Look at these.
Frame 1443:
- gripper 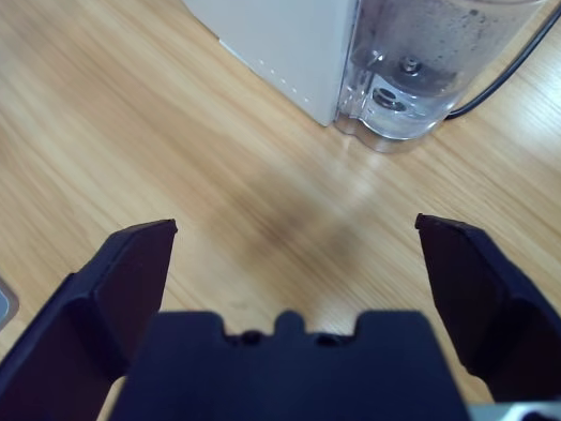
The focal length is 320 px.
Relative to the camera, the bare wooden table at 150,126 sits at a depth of 11 inches.
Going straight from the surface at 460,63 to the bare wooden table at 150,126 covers 9 inches.
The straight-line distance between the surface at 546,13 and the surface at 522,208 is 7 inches.
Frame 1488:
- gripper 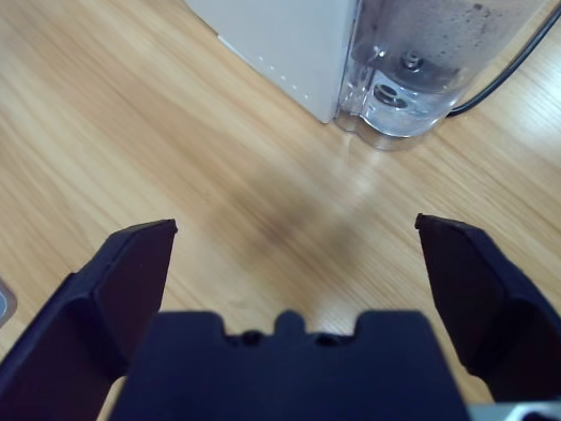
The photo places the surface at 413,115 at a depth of 8 inches.
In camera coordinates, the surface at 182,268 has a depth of 10 inches.
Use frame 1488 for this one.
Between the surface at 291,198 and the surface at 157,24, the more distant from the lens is the surface at 157,24.
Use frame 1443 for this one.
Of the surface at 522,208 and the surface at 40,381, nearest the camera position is the surface at 40,381.
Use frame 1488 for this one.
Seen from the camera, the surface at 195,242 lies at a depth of 10 inches.
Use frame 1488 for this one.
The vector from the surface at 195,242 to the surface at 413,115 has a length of 7 inches.
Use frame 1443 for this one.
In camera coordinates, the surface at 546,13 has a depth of 11 inches.
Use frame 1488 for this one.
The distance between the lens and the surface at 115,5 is 12 inches.
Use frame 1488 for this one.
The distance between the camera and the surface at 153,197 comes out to 10 inches.
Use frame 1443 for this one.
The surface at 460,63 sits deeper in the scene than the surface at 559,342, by 4 inches.
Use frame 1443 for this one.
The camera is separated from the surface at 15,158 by 11 inches.
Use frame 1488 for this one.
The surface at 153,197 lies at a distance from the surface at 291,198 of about 4 inches.
